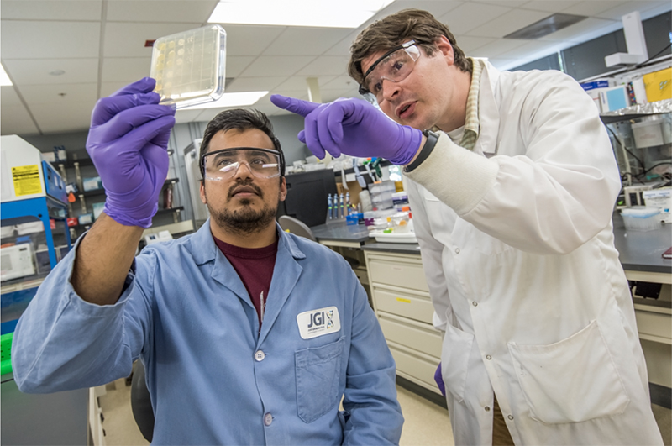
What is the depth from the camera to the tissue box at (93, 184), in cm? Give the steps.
Edges: (82, 184), (101, 182)
Actual size across the view ≈ 29.2 cm
Size in the image = √((101 − 82)² + (184 − 182)²) = 19 px
Focal length ≈ 390 px
Distance = focal length × actual size ÷ size in the image = 390 × 29.2 ÷ 19 = 599.4 cm
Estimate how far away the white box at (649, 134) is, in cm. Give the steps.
Edges: (633, 136), (662, 131)
Actual size across the view ≈ 20.2 cm
Size in the image = √((662 − 633)² + (136 − 131)²) = 29 px
Distance = focal length × actual size ÷ size in the image = 390 × 20.2 ÷ 29 = 271.7 cm
